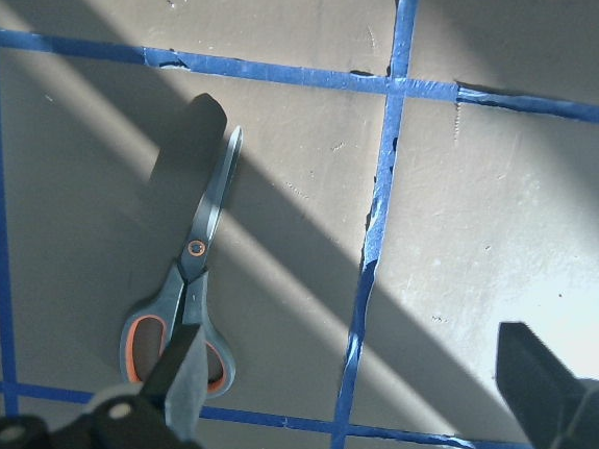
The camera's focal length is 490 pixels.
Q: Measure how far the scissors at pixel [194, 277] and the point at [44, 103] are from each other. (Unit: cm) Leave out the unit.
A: 13.6
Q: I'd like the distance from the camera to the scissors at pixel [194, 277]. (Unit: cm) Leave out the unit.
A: 30.8
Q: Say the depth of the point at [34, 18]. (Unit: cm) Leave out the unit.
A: 27.8
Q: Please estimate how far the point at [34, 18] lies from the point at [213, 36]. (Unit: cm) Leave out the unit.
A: 10.2
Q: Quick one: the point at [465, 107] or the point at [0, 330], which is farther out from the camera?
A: point at [0, 330]
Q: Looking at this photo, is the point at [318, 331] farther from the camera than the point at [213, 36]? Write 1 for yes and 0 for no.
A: 1
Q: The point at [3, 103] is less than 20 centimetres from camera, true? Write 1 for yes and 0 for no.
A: 0
